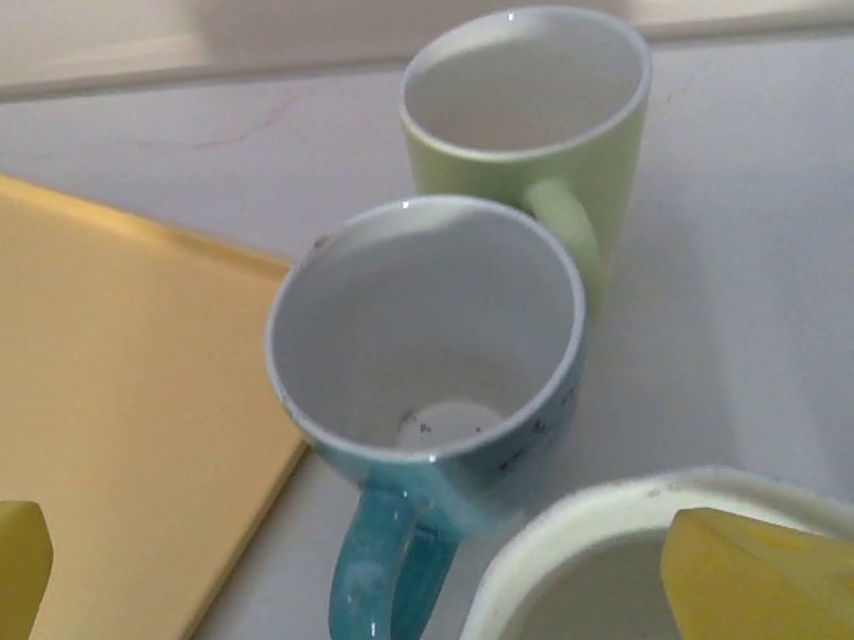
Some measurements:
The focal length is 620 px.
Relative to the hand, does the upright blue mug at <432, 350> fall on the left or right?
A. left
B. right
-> B
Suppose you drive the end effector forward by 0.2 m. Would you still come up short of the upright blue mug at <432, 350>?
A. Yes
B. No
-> B
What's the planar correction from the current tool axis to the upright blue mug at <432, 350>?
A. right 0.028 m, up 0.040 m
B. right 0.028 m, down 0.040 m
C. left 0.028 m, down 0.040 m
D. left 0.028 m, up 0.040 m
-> B
